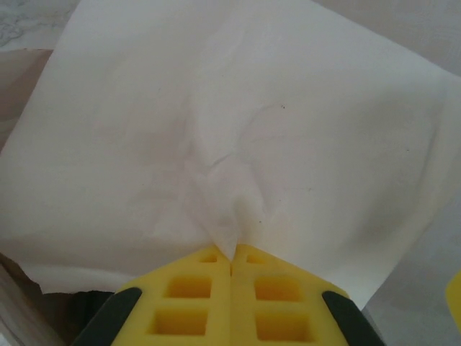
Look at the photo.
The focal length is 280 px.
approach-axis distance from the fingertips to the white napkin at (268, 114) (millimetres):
47
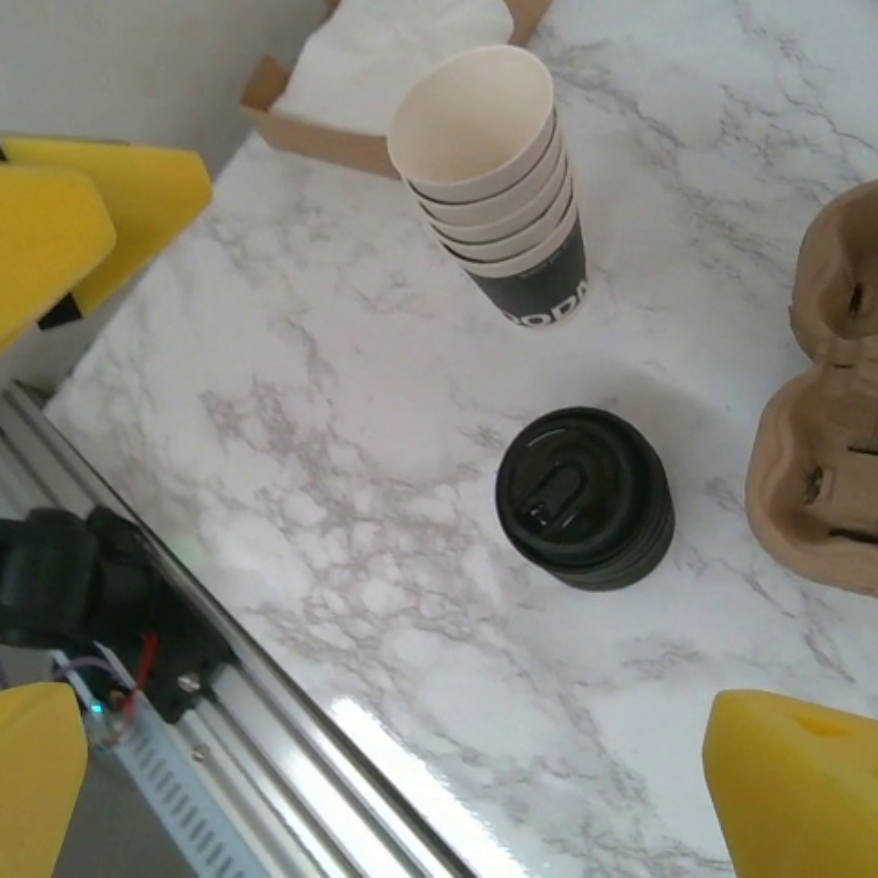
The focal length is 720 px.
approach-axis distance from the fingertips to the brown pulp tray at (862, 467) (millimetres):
265
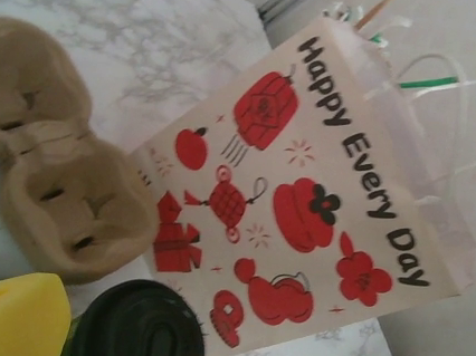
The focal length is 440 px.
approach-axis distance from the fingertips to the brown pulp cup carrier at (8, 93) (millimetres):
268
